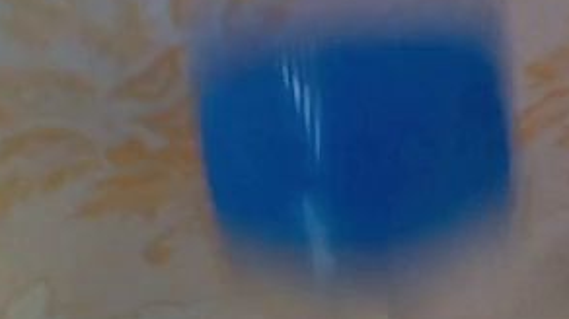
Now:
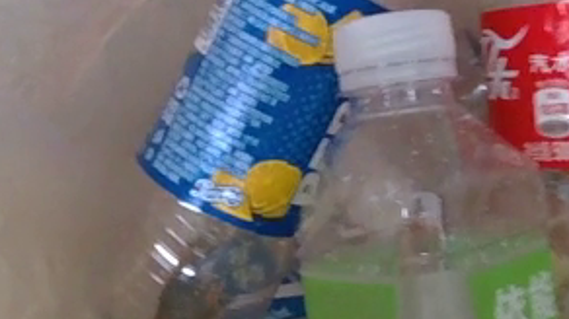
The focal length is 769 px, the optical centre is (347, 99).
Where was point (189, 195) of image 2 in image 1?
out of view
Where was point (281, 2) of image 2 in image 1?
out of view
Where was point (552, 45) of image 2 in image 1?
out of view
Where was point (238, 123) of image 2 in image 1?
out of view
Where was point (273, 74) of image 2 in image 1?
out of view
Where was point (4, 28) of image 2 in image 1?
out of view
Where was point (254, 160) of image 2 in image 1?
out of view
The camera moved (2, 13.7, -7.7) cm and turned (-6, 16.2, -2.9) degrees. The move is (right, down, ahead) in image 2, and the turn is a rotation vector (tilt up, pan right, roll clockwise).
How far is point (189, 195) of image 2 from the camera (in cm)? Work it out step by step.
Match in image 1: out of view, so can't triangulate
Depth by eye ≈ 21.7 cm
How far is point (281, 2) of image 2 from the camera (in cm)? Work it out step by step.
Match in image 1: out of view, so can't triangulate
Depth by eye ≈ 21.5 cm
